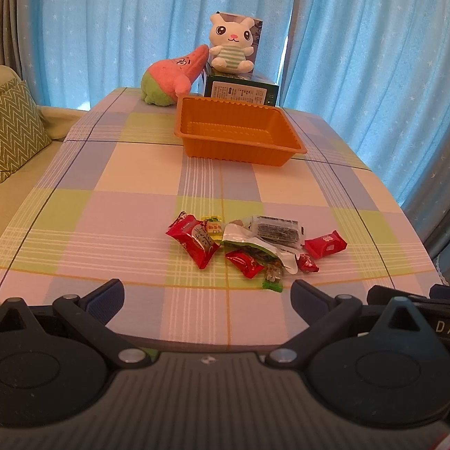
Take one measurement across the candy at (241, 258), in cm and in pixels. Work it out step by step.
Actual size ≈ 4.3 cm
Edges: (233, 251), (257, 273)
Size in the image = sqrt((257 - 233)^2 + (273 - 251)^2) = 33 px
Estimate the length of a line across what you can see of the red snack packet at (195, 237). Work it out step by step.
Actual size ≈ 3.6 cm
Edges: (184, 248), (205, 228)
Size in the image = sqrt((205 - 184)^2 + (248 - 228)^2) = 29 px
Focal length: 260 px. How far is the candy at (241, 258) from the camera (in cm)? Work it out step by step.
Distance from the camera = focal length * actual size / size in the image = 260 * 4.3 / 33 = 33.9 cm
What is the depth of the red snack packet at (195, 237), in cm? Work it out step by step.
Distance from the camera = focal length * actual size / size in the image = 260 * 3.6 / 29 = 32.3 cm
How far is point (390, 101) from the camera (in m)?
0.801
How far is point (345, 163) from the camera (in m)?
0.622
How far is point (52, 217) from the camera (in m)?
0.352
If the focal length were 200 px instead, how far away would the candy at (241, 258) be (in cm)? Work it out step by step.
Distance from the camera = focal length * actual size / size in the image = 200 * 4.3 / 33 = 26.1 cm
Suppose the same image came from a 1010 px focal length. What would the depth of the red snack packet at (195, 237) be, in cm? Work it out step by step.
Distance from the camera = focal length * actual size / size in the image = 1010 * 3.6 / 29 = 125.4 cm
